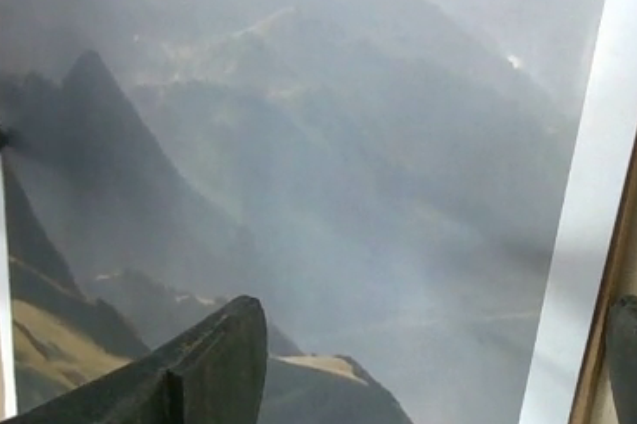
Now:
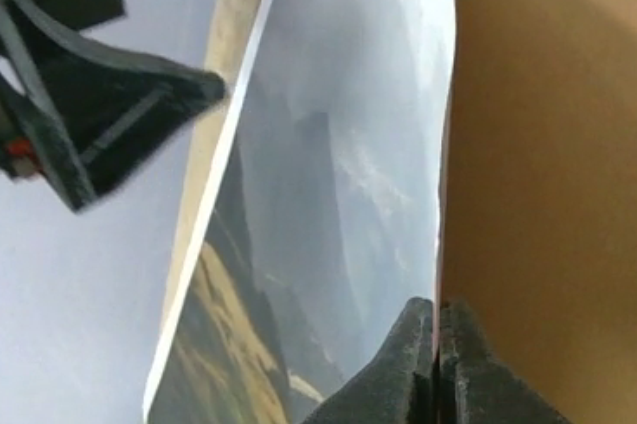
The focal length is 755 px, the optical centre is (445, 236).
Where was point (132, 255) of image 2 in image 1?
out of view
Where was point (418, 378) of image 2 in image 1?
on the gripper
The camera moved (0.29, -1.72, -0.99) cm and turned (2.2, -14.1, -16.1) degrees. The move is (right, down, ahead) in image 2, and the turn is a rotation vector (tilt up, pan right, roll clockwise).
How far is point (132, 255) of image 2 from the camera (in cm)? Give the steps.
Same point in image 1: out of view, so can't triangulate
Estimated depth ≈ 52.3 cm
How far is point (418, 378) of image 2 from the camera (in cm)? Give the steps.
Same point in image 1: it moves with the camera, so can't triangulate
Estimated depth ≈ 10.0 cm
